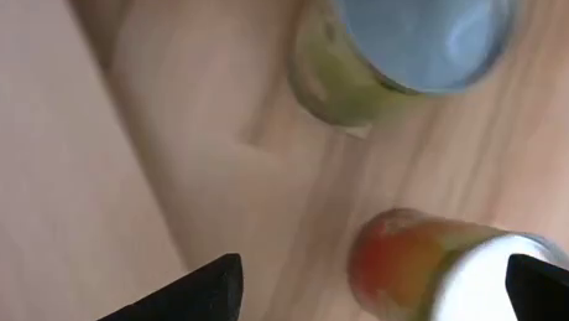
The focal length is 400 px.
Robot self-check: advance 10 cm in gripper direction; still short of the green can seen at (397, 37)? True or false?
False
